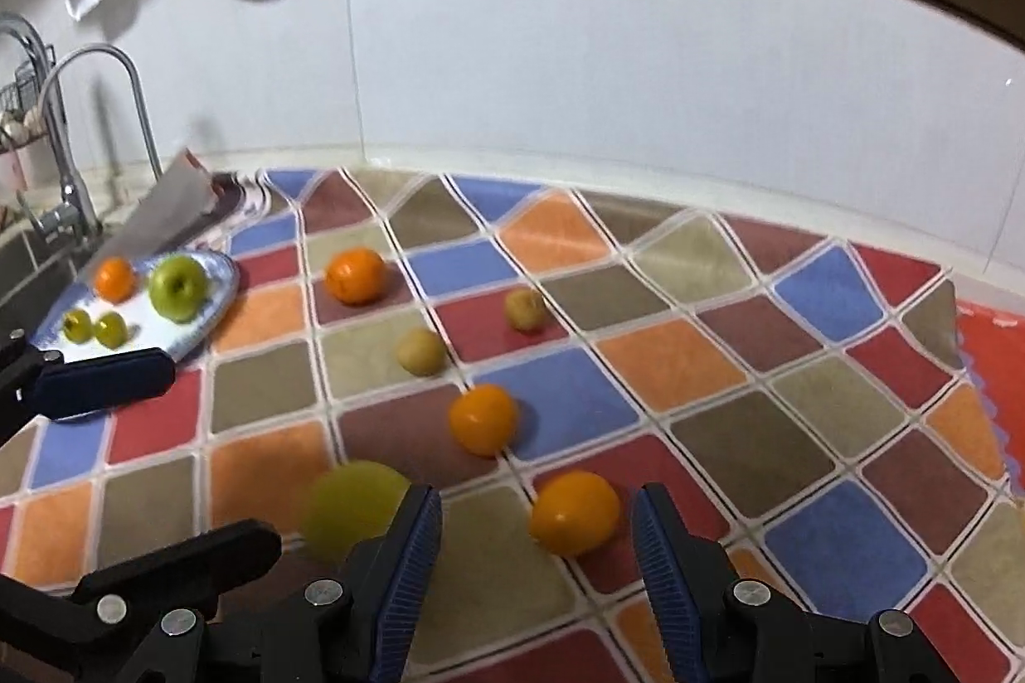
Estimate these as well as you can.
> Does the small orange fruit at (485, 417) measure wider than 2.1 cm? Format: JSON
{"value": true}
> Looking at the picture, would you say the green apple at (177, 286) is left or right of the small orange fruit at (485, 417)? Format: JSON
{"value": "left"}
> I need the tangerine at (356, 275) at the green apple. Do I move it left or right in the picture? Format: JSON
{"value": "left"}
